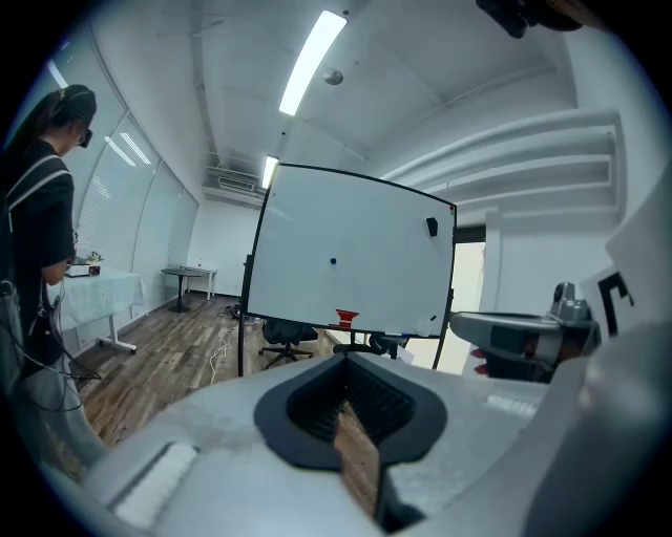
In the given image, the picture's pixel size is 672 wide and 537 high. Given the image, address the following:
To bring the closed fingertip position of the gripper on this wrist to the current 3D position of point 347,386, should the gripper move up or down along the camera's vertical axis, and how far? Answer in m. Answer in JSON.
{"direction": "down", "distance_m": 0.024}

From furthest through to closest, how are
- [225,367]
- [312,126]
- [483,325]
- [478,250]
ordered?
1. [312,126]
2. [225,367]
3. [478,250]
4. [483,325]

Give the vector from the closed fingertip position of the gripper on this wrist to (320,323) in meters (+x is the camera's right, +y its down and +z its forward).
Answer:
(-0.112, 0.236, 0.712)

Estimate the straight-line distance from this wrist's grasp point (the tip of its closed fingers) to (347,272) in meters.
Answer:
0.730

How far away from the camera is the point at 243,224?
4.077 meters

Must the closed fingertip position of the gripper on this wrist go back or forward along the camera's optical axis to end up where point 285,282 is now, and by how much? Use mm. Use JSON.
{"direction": "forward", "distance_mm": 696}

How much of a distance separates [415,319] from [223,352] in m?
2.167

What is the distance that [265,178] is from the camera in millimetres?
2660

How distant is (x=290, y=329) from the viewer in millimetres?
1557

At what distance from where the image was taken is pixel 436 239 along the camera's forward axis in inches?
35.19

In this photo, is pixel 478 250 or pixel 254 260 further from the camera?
pixel 478 250

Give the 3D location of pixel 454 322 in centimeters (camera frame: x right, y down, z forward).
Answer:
(12.2, 5.7, 14.4)

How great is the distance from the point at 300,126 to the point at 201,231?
3761mm

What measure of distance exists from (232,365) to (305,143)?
3.253 m

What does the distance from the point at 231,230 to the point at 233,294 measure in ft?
6.036

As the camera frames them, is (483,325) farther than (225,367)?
No

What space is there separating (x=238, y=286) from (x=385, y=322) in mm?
4555

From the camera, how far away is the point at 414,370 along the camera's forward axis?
0.226 ft

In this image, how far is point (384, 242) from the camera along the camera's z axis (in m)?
0.861

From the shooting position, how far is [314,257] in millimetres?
823

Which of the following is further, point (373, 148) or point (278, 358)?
point (373, 148)

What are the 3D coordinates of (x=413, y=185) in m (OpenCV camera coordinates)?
(0.559, -0.653, 1.064)

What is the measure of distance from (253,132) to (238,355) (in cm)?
317.8

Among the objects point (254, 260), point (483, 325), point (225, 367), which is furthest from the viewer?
point (225, 367)

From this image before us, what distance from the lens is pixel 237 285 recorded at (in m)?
4.086

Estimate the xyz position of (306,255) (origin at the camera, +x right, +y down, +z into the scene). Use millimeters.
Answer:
(-180, -77, 818)

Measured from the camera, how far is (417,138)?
129.6 cm
